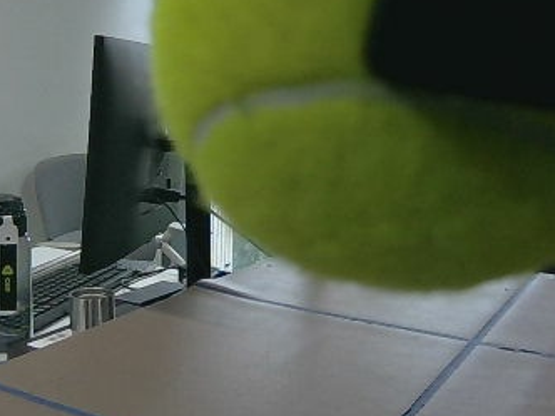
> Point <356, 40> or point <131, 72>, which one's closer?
point <356, 40>
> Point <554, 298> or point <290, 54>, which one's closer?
point <290, 54>
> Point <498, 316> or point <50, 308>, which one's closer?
point <498, 316>
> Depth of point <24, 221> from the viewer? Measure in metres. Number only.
1.014
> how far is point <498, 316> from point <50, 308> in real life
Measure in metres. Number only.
0.693
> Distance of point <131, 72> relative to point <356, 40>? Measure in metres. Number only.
1.034
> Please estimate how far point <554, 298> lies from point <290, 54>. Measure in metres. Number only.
1.097
